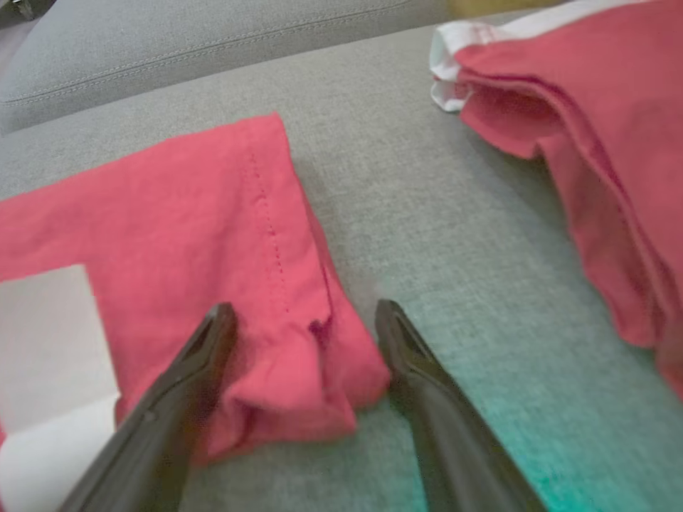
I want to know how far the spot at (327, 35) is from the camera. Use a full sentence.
In camera coordinates, the spot at (327, 35) has a depth of 37.9 cm.
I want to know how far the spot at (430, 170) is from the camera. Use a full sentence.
In camera coordinates, the spot at (430, 170) has a depth of 13.9 cm.
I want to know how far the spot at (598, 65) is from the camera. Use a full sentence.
In camera coordinates, the spot at (598, 65) has a depth of 10.4 cm.
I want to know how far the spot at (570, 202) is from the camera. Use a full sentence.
In camera coordinates, the spot at (570, 202) has a depth of 9.9 cm.
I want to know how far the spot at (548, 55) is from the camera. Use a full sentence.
In camera coordinates, the spot at (548, 55) has a depth of 11.5 cm.
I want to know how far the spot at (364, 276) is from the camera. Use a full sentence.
In camera coordinates, the spot at (364, 276) has a depth of 10.9 cm.
